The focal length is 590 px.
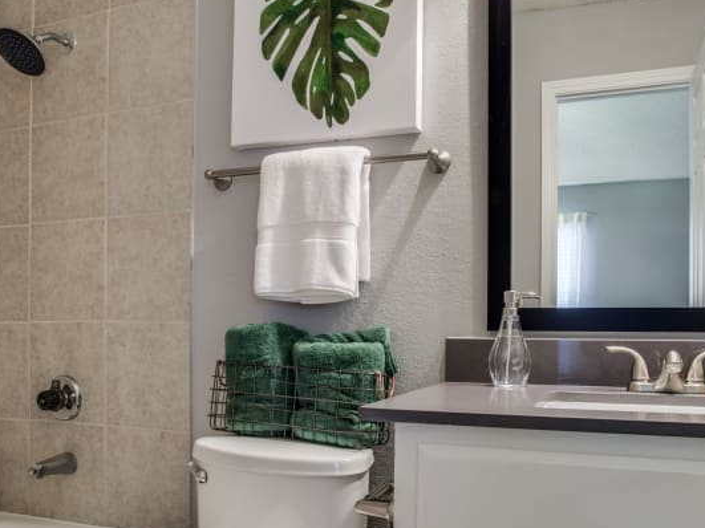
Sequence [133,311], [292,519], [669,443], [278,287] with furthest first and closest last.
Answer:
[133,311] > [278,287] > [292,519] > [669,443]

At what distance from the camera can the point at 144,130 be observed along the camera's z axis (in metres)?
1.80

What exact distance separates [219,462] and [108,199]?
0.92 meters

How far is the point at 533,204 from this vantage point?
1.35 metres

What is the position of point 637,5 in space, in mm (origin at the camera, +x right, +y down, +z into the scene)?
(632, -563, 1321)

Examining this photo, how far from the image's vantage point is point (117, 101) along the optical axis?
72.5 inches

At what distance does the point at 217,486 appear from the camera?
1283mm

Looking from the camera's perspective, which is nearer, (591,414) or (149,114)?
(591,414)

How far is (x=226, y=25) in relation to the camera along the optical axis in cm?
172

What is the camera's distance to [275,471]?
1200mm

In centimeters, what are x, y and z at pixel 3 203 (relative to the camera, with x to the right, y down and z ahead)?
(-109, -18, 200)

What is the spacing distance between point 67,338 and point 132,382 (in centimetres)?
27

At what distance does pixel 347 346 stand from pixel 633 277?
2.12 feet

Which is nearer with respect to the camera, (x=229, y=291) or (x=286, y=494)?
(x=286, y=494)

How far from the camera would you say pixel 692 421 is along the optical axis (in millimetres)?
741

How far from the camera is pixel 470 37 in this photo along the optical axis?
146cm

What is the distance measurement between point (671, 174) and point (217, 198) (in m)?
1.14

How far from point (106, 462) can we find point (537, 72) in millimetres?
1568

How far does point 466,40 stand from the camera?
57.5 inches

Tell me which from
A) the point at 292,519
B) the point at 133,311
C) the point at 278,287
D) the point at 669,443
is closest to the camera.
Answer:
the point at 669,443

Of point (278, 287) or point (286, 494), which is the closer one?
point (286, 494)

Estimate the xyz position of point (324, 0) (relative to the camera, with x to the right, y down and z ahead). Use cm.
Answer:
(-6, -65, 158)

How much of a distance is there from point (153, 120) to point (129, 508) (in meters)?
1.11
